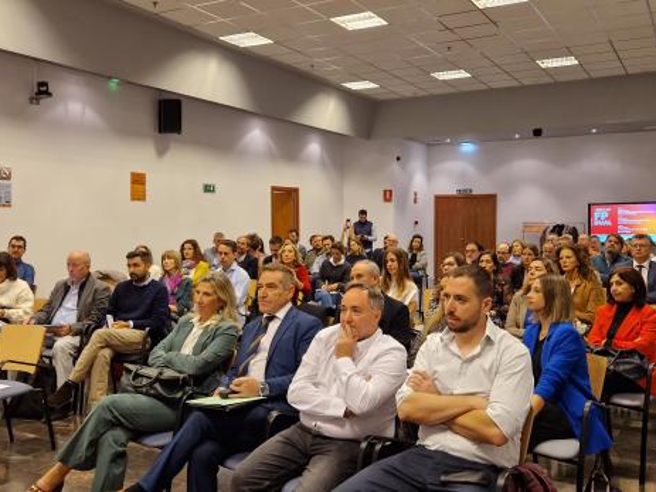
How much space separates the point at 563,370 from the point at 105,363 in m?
3.44

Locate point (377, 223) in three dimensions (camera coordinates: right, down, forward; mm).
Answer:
(1117, -510, 15127)

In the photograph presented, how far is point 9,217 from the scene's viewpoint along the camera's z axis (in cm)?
823

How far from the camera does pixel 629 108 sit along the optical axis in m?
12.9

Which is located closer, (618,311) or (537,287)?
(537,287)

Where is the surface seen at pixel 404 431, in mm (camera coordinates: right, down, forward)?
(339, 823, 2981)

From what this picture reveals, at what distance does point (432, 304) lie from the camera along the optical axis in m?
6.73

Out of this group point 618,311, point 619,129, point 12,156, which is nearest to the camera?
point 618,311

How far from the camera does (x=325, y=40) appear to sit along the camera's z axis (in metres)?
10.2

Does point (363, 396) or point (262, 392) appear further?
point (262, 392)

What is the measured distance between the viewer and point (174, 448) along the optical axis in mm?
3127

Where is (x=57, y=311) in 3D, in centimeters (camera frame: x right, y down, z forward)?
(-243, 59, 606)

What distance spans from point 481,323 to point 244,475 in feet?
3.86

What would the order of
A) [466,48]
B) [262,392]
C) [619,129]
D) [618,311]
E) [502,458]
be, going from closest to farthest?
1. [502,458]
2. [262,392]
3. [618,311]
4. [466,48]
5. [619,129]

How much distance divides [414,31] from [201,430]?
7.86m

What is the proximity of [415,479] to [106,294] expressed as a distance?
164 inches

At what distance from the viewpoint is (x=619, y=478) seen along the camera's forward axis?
414cm

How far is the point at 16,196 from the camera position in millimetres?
8294

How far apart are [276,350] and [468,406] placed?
4.02 ft

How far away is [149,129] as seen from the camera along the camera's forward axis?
10.2 meters

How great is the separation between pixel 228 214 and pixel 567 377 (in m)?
9.07

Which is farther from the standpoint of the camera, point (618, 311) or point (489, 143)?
point (489, 143)

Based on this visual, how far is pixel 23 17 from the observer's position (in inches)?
304
